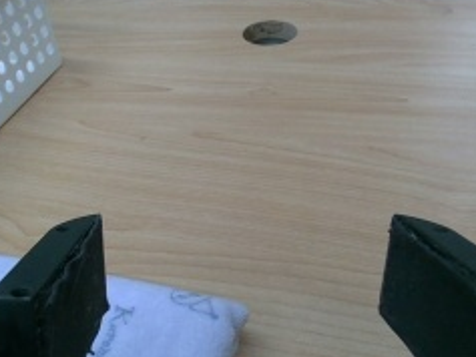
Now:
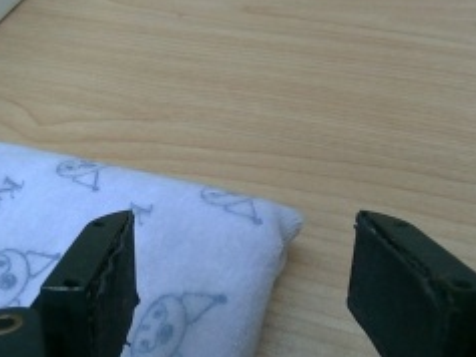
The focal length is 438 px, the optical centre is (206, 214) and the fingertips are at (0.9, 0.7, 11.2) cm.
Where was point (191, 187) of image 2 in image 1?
[163, 290]
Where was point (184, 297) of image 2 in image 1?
out of view
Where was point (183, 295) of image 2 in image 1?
out of view
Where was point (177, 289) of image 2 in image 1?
out of view
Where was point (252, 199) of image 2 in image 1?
[209, 298]
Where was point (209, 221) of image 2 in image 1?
[179, 318]
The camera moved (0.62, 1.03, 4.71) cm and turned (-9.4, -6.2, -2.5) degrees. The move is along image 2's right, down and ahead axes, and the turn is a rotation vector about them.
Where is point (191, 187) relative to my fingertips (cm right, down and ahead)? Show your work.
Match in image 1: (163, 290)
Lens distortion: small
Corrected for the turn = (163, 290) rotated by (9.4, 6.2, 2.5) degrees = (209, 216)
Parallax in y = 216 - 187 = 29 px
Pixels from centre = 216 - 214 = 2 px
Depth = (focal length * move down - pixels from centre * move ahead) / parallax = (438 * 1.03 - 2 * 4.71) / 29 = (451.14 - 9.42) / 29 = 441.72 / 29 = 15.2 cm
Right of the camera = (x - centre x) * depth / focal length = (191 - 206) * 15.2 / 438 = -0.5 cm
Down from the camera = (y - centre y) * depth / focal length = (187 - 214) * 15.2 / 438 = -0.9 cm
From the fingertips = (right, down, depth) - fingertips = (-0.5, -0.9, 15.2) - (0.9, 0.7, 11.2) = (-1.4, -1.6, 4.0) cm
Would closing now pinch that exact spot? no
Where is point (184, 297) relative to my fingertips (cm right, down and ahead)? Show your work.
Match in image 1: out of view, so can't triangulate
Depth by eye: about 12.0 cm
Right of the camera = (x - centre x) * depth / focal length = (184 - 206) * 12.0 / 438 = -0.6 cm
Down from the camera = (y - centre y) * depth / focal length = (297 - 214) * 12.0 / 438 = 2.3 cm
From the fingertips = (right, down, depth) - fingertips = (-0.6, 2.3, 12.0) - (0.9, 0.7, 11.2) = (-1.5, 1.6, 0.8) cm
Would closing now pinch that exact spot? no
